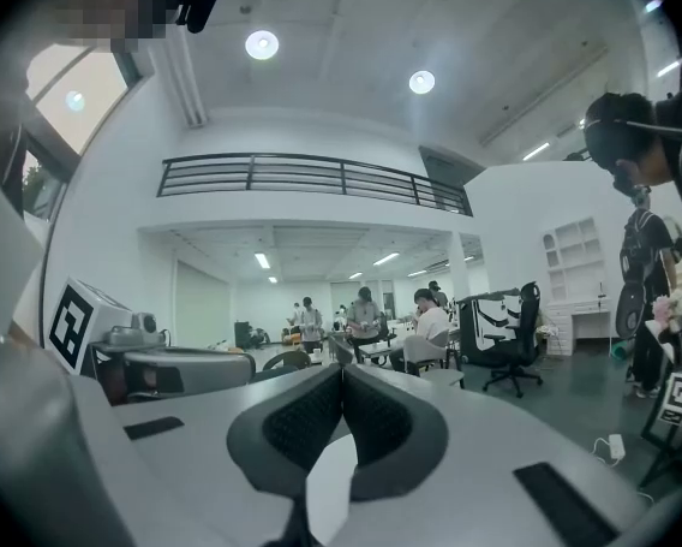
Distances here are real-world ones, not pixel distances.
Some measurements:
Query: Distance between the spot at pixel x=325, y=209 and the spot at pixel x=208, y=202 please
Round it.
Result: 1.8m
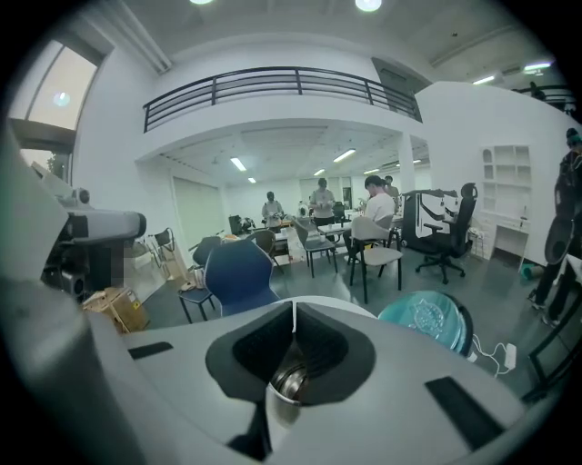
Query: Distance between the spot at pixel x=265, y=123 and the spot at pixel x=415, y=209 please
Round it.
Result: 3.1m
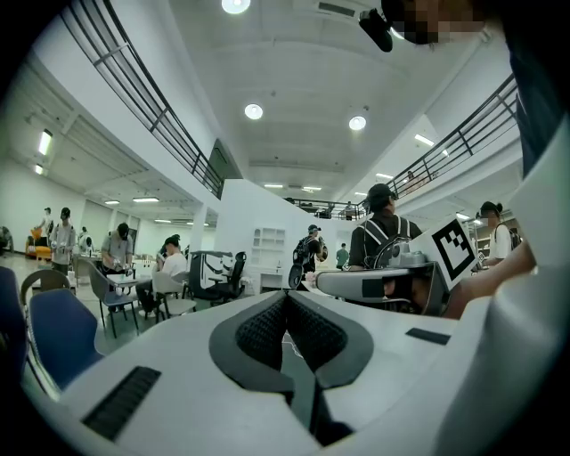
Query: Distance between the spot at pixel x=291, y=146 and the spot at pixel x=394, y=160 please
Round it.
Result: 5.0m
